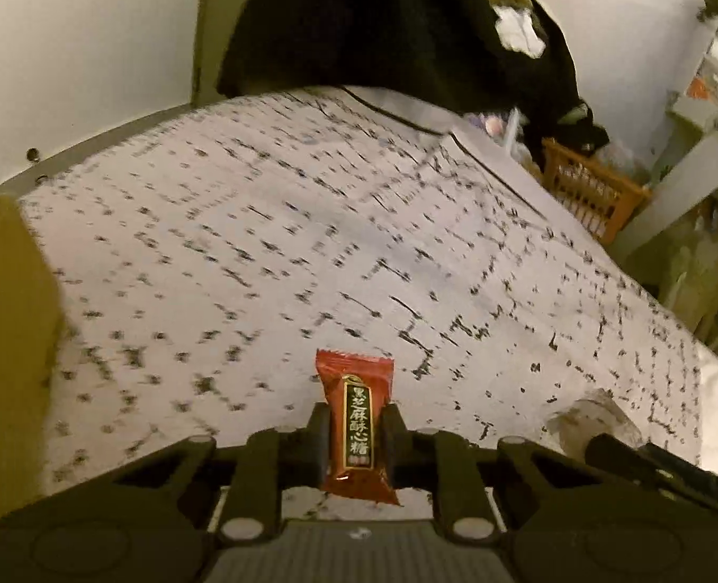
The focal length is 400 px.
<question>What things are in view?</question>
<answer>Wrapped candy, black gripper, patterned cloth, orange basket, dark fabric</answer>
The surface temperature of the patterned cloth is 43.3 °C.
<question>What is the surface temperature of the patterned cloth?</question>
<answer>The surface temperature of the patterned cloth is 43.3 °C.</answer>
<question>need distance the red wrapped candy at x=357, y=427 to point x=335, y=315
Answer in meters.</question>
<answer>0.113 m.</answer>
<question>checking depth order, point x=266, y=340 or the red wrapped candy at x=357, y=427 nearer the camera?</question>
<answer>The red wrapped candy at x=357, y=427.</answer>
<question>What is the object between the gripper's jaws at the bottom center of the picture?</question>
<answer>It is a small candy in a red wrapper.</answer>
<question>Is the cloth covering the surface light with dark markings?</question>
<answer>Yes, it is a pale cloth with dark markings all over it.</answer>
